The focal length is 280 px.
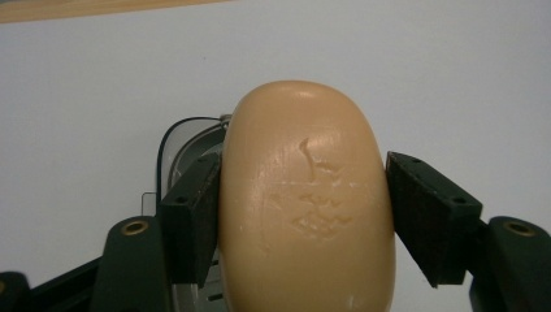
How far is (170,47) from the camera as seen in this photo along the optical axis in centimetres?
26.9

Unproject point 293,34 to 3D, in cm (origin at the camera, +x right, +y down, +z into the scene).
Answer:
(1.8, -13.0, 30.0)

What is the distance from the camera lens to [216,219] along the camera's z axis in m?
0.084

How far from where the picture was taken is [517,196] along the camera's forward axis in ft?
0.724

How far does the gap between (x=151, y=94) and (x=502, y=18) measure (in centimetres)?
43.7

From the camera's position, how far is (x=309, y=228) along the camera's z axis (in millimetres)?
77

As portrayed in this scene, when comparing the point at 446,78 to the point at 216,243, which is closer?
the point at 216,243

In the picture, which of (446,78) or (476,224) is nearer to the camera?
(476,224)

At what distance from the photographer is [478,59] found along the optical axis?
312 mm

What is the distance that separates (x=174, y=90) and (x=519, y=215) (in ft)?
0.954

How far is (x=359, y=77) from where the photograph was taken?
274 millimetres

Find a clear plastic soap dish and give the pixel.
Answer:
(178, 147)

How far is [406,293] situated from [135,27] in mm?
324

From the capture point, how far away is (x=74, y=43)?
25.9 centimetres

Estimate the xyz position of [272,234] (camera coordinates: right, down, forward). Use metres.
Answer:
(-0.001, 0.021, 0.076)

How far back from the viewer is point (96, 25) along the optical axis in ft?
0.901

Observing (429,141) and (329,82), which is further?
(329,82)

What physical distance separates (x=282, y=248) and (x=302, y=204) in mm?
13
